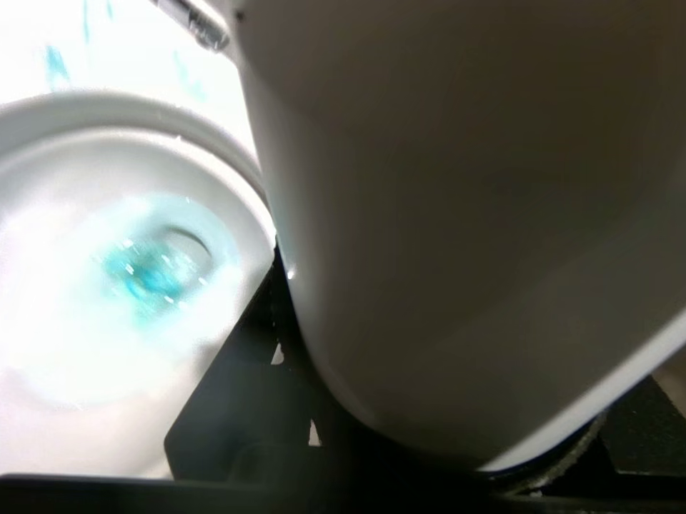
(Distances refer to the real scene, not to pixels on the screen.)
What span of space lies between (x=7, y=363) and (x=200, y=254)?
191mm

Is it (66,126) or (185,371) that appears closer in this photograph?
(66,126)

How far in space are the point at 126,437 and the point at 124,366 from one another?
2.72 inches

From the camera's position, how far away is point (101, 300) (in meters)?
0.479

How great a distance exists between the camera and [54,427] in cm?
43.5

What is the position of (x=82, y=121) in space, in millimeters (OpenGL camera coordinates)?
(-206, 108, -379)

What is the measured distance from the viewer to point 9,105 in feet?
1.103

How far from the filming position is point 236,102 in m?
0.375

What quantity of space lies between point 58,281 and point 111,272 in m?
0.050

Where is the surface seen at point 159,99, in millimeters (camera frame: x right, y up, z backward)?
(-140, 121, -364)

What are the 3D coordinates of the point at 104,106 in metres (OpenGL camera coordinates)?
(-0.185, 0.117, -0.370)

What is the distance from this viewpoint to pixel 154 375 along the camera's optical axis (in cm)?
48.2

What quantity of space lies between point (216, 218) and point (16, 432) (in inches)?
9.94

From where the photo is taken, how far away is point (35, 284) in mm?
430

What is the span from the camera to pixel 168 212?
1.622 feet

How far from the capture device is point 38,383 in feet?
1.420

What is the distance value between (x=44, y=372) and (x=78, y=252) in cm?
11.4

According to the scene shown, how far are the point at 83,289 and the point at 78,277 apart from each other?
0.044ft

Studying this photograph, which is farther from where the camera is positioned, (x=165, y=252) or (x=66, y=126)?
(x=165, y=252)

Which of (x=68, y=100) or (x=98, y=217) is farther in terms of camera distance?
(x=98, y=217)

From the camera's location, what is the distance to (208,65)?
0.372 m
